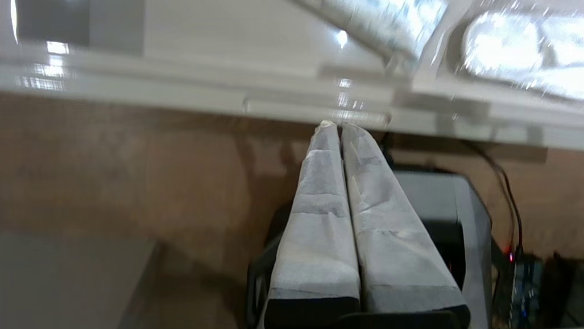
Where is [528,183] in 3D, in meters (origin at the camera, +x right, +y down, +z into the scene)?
(0.694, 0.056, 1.049)

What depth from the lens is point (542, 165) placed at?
3.417 feet

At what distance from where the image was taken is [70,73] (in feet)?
0.90

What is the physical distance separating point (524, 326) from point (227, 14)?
1.24 meters

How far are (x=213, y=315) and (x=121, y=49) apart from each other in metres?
0.80

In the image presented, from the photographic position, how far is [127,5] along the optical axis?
17.75 inches

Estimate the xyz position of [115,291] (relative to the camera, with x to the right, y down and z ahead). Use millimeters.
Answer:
(-347, 249, 740)

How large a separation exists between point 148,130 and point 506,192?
993 mm

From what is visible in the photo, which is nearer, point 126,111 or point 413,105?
point 413,105

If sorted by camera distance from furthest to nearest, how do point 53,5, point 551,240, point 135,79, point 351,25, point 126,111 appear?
point 551,240 → point 126,111 → point 351,25 → point 53,5 → point 135,79

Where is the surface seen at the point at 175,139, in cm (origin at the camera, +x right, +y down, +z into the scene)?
(-27.8, -6.0, 89.6)

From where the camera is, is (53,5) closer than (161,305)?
Yes

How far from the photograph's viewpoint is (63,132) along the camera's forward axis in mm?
855

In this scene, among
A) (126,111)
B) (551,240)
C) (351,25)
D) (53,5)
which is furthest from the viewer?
(551,240)

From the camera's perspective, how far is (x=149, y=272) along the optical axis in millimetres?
878

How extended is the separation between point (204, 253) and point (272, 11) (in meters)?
0.70

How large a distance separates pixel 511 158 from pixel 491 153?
70 millimetres

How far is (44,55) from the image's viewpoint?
12.40 inches

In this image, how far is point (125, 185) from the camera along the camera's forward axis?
2.968 ft

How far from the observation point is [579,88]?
0.54 metres

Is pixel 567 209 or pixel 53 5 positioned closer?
pixel 53 5

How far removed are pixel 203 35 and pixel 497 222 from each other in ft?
3.27

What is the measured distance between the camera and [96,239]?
0.91 meters
